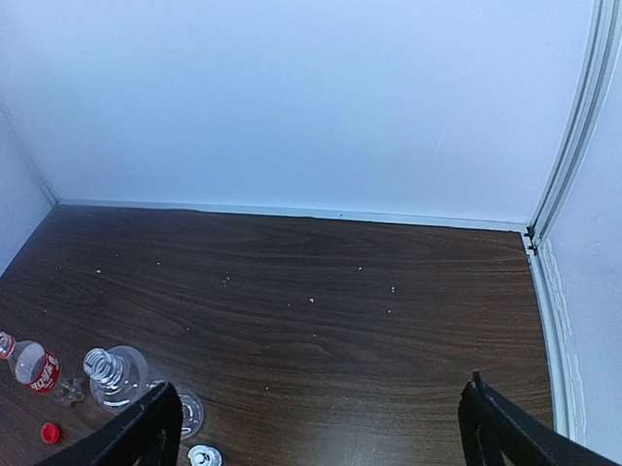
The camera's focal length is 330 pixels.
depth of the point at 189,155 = 21.9 inches
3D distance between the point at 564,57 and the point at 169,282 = 26.3 inches
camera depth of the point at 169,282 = 19.4 inches
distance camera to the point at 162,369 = 15.2 inches
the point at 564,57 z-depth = 12.0 inches
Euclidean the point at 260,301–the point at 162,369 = 6.7 inches
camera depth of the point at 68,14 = 14.6 inches
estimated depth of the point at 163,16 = 14.8 inches
